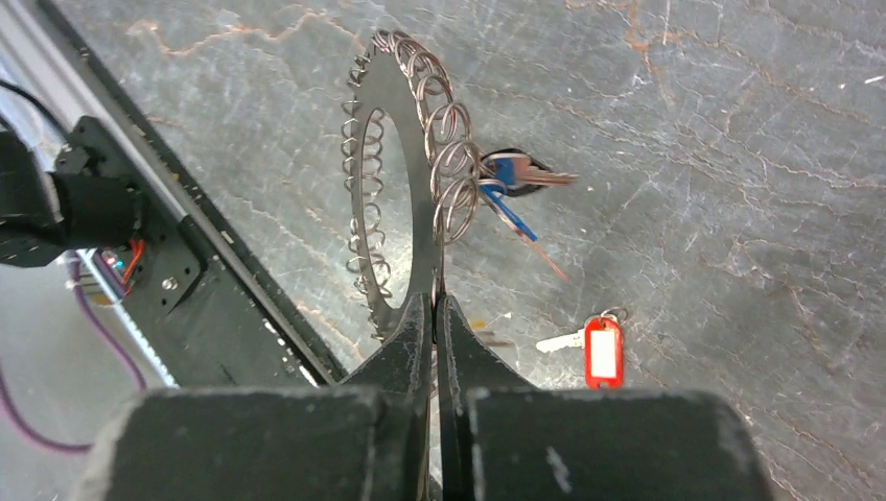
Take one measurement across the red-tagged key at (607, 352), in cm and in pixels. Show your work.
Actual size ≈ 2.2 cm
Endpoints: (585, 352), (622, 352)
Size in the image = 622 - 585 = 37 px
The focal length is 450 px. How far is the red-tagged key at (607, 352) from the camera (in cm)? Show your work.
Distance from the camera = focal length · actual size / size in the image = 450 · 2.2 / 37 = 26.8 cm
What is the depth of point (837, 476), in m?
0.244
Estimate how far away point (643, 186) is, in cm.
26.9
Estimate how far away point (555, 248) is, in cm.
28.8
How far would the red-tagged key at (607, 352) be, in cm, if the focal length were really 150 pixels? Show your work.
Distance from the camera = focal length · actual size / size in the image = 150 · 2.2 / 37 = 8.9 cm
